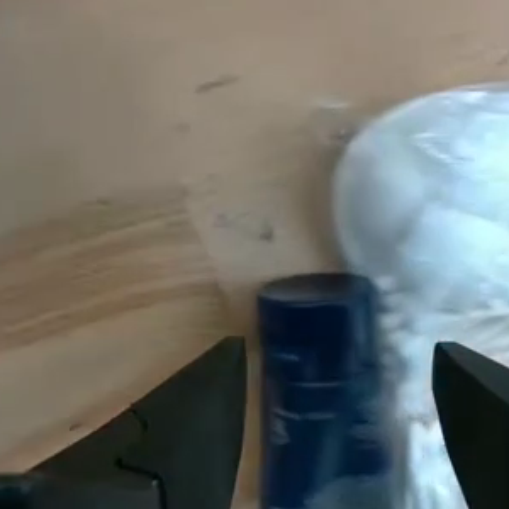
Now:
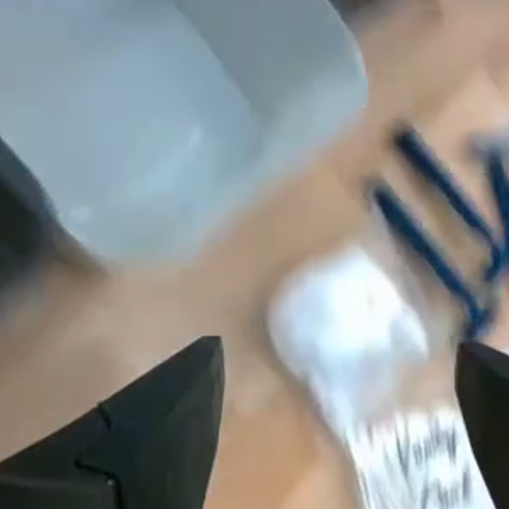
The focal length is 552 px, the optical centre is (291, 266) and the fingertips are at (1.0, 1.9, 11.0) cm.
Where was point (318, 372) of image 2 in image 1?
[401, 276]
